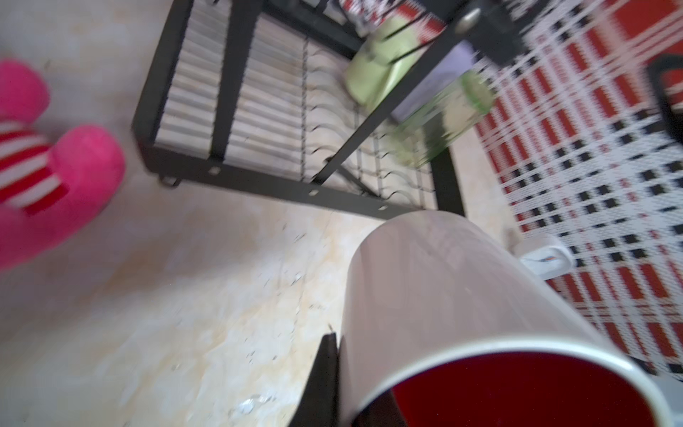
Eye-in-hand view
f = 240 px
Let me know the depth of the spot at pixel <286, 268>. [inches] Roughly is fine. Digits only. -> 11
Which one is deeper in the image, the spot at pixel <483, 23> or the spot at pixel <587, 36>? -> spot at pixel <587, 36>
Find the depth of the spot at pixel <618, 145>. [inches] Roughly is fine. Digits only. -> 20
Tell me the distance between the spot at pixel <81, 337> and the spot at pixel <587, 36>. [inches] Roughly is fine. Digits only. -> 36
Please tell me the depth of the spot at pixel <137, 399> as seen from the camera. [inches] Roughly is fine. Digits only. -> 7
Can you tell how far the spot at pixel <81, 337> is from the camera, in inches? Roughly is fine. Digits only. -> 7
